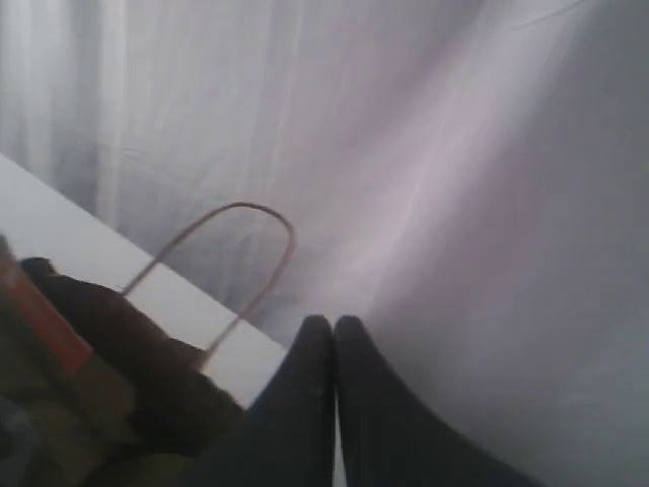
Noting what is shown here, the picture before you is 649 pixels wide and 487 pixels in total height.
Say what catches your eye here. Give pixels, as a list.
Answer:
- cord handle (238,259)

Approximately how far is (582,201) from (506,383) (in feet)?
0.79

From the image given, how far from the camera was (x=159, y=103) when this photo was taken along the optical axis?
807 mm

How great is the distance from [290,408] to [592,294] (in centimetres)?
53.2

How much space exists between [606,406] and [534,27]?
0.41 meters

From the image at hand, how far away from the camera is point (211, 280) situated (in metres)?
0.89

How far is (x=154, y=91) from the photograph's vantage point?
2.635ft

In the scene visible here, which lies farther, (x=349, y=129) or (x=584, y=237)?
(x=349, y=129)

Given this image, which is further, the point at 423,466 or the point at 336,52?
the point at 336,52

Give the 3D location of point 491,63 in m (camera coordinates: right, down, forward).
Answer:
(0.174, -0.165, 0.524)

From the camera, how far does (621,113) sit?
1.515 ft

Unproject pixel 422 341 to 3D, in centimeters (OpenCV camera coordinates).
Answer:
(12.7, 15.4, 64.6)

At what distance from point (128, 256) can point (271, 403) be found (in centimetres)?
71.4

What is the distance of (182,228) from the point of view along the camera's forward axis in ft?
2.90

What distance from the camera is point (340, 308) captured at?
0.74 metres

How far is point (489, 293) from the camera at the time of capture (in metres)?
0.58

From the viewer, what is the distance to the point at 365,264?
2.292 ft

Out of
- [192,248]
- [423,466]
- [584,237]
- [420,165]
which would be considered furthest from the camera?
[192,248]
